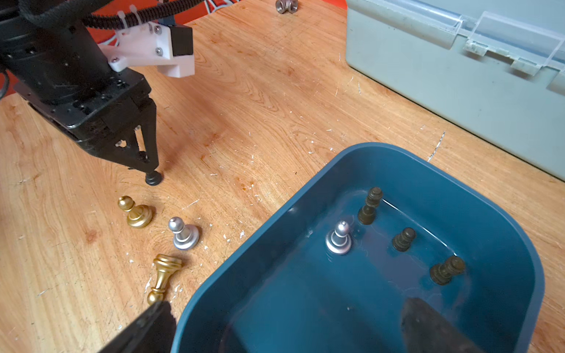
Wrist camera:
How much distance separates the camera from the point at (550, 252) in inches? Just the number.
=> 9.3
How much distance separates the camera from the point at (388, 308) in inches? Just the number.
=> 8.4
How much distance separates the camera from the teal storage box located at (285, 217) in inches? Just the number.
=> 8.0
How much distance separates the camera from the point at (299, 160) in inches? Just the number.
=> 12.4
How much distance separates the camera from the point at (270, 297) in inches? Just the number.
=> 8.8
How much distance separates the camera from the point at (378, 109) in inches? Just the number.
=> 14.3
How far away does the point at (336, 256) sit from the point where this was shot in inches? Just the number.
=> 9.5
